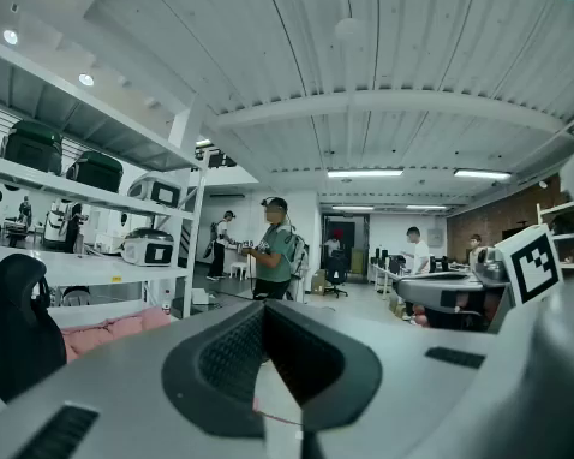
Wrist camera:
### Looking at this photo, what's the depth of the spot at [293, 127]? Answer in m. Answer in a sentence.
The camera is 2.30 m from the spot at [293, 127].

### distance camera the spot at [192, 218]
Answer in m. Tell me briefly.
Close to 1.25 m.

### Is the spot at [360, 206] less than 2 m from the camera? (yes/no)
no

